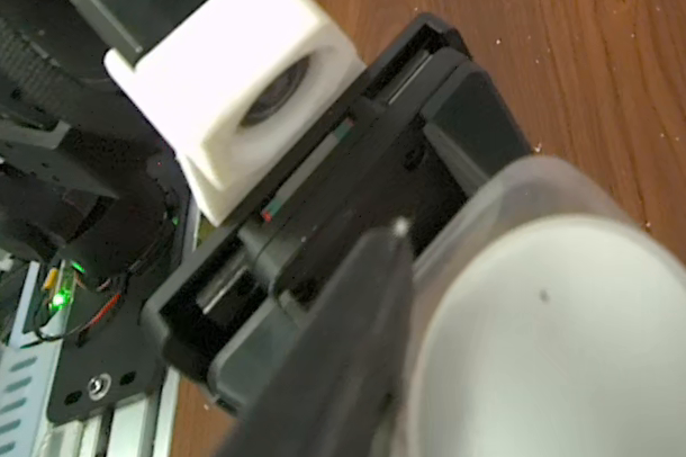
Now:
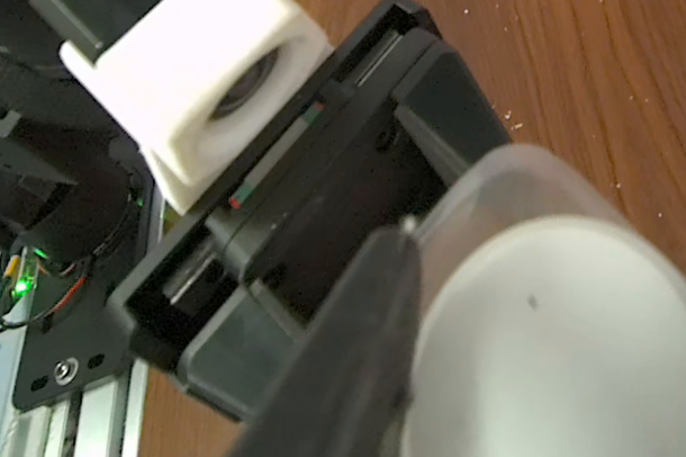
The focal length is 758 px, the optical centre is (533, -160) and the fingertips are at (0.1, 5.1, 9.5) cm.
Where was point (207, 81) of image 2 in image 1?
[239, 86]
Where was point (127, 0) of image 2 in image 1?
[166, 7]
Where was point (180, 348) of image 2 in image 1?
[210, 357]
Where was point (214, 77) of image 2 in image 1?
[246, 82]
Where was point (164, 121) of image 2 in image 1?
[197, 123]
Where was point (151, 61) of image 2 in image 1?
[186, 64]
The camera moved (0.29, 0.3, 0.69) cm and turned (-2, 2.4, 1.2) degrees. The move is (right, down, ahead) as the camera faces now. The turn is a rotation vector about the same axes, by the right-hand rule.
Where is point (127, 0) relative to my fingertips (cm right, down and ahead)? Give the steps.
Same point in image 1: (166, 7)
Lens distortion: small
Without the rotation = (166, 7) rotated by (2, -2.4, -1.2) degrees = (132, -9)
Parallax in y = -9 - 0 = -9 px, too small to triangulate
Depth ≈ 15.6 cm
Right of the camera ≈ -8.4 cm
Down from the camera ≈ 3.1 cm
Offset = (right, down, depth) - fingertips = (-8.4, 3.1, 15.6) - (0.1, 5.1, 9.5) = (-8.5, -2.0, 6.1) cm
Between the fingers? no
